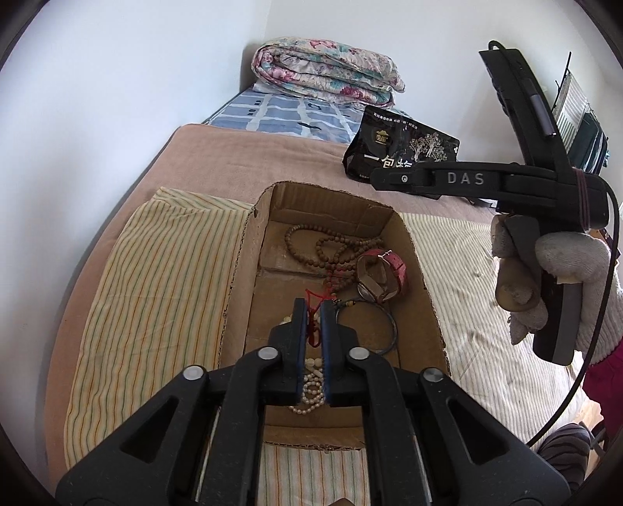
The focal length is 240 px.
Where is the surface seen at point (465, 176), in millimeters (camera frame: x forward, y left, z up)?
(102, -79, 35)

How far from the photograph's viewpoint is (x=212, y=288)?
228 mm

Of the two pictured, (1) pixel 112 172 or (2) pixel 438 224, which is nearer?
(1) pixel 112 172

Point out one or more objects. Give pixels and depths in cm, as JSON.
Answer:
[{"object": "striped yellow cloth", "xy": [155, 273], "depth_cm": 22.0}]

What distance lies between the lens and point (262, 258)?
0.26m

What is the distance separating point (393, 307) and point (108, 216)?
0.42 meters

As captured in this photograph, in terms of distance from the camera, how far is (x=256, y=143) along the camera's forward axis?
480 mm

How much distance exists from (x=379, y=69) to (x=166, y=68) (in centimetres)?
94.0

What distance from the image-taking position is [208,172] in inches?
14.64

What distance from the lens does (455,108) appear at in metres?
1.39

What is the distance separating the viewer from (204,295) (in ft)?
0.72

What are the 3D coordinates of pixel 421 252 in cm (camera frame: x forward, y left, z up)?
(34.3, -16.8, -1.2)

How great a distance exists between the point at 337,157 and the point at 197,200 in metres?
0.33

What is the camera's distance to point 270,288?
0.24 m

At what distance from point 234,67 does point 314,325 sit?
3.406 feet

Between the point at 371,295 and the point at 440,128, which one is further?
the point at 440,128

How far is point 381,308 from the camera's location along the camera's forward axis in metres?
0.25

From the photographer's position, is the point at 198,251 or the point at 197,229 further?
the point at 197,229
